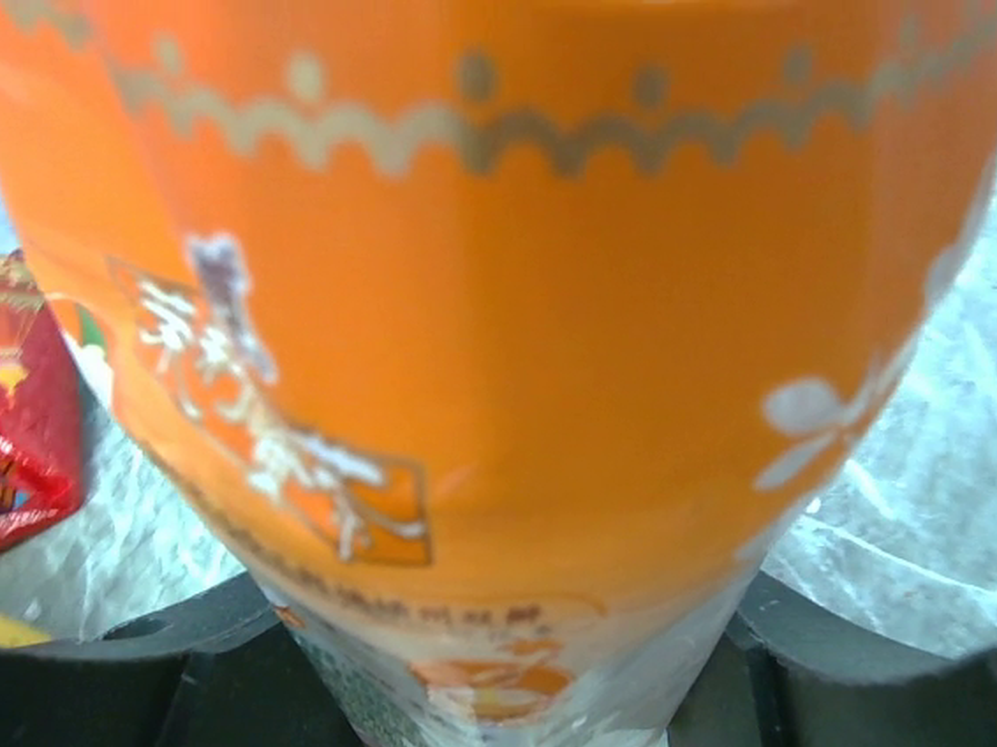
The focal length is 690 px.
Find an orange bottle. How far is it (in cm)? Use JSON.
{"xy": [571, 281], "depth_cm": 4.0}
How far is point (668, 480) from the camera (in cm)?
4.9
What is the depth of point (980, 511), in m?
0.285
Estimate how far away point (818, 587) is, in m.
0.284
